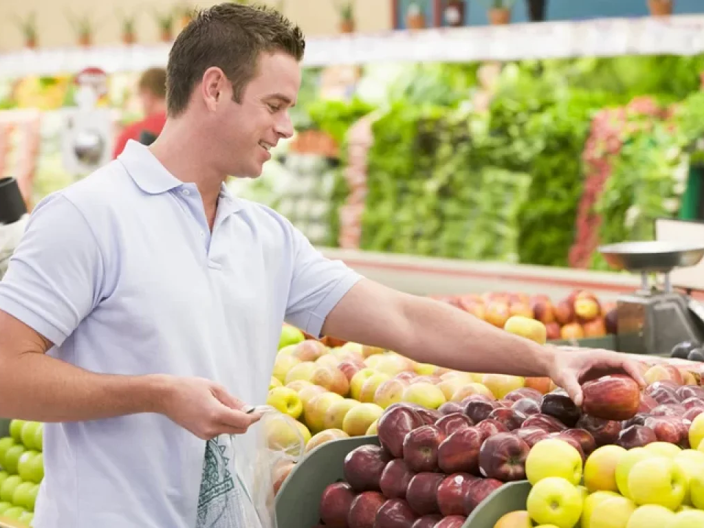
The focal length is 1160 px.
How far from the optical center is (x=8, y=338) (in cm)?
193

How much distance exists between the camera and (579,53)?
5.62m

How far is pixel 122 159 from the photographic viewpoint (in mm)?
2203

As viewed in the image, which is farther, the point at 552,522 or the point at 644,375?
the point at 644,375

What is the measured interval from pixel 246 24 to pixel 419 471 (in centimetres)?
92

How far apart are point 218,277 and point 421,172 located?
5372 mm

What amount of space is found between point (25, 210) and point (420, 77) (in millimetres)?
4734

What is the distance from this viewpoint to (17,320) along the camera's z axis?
1.94 m

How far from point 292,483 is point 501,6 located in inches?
200

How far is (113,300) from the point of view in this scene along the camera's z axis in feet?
6.70

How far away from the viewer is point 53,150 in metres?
10.4

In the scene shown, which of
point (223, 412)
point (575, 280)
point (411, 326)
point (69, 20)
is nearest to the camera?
point (223, 412)

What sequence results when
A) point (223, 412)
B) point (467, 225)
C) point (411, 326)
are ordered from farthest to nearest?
point (467, 225), point (411, 326), point (223, 412)

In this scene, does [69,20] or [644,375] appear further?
[69,20]

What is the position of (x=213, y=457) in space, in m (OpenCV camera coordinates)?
(-0.25, 0.35, 2.10)

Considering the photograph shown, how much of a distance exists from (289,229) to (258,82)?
1.32 ft

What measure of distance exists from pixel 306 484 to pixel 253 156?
0.75m

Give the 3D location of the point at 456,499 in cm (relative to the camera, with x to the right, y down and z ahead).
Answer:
(19, 43, 213)

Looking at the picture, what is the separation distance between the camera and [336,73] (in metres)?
8.81

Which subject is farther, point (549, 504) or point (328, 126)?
point (328, 126)

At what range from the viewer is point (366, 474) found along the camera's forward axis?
2.35 meters

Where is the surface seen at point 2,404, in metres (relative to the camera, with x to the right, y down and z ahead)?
(-0.59, 0.24, 1.95)

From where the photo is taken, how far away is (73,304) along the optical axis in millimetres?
1985
